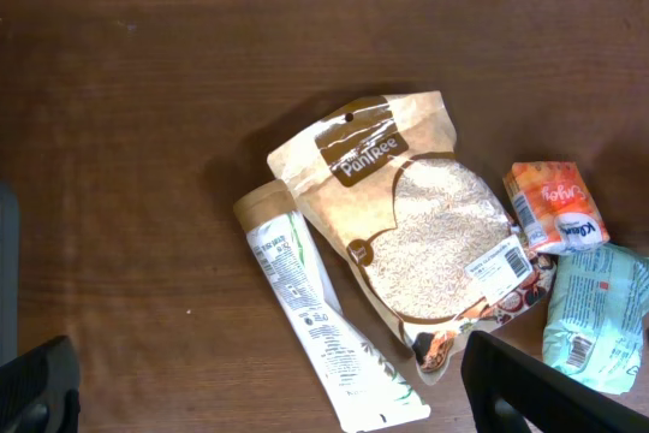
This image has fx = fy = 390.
Input: Which way to the small orange carton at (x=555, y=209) from the tool tip, left or right? Use a full sentence.
Output: The side of the gripper that the small orange carton is on is the right.
Input: Which way to the brown rice pouch at (x=406, y=212) from the tool tip, left or right? Use a full sentence.
Output: The side of the gripper that the brown rice pouch at (x=406, y=212) is on is the right.
Input: Which way to the white tube from the tool tip, left or right? Use a full sentence.
Output: The side of the gripper that the white tube is on is the right.
Input: Which way to the snack pouch at (x=603, y=295) from the tool tip, left or right? Use a full sentence.
Output: The side of the gripper that the snack pouch at (x=603, y=295) is on is the right.
Input: How much approach distance remains between the fingertips and the snack pouch at (x=603, y=295)? Use a full sentence.
Output: Moving straight along its axis, the tool tip reaches the level of the snack pouch at (x=603, y=295) after 17.8 centimeters.
Input: lateral delta fingertips to the lid
Use a full sentence.
Output: The side offset from the fingertips to the lid works out to 0.3 centimeters left.
Input: Please tell me the depth of the small orange carton as seen from the camera. Use a full sentence.
Output: The small orange carton sits 31.0 centimeters from the camera.
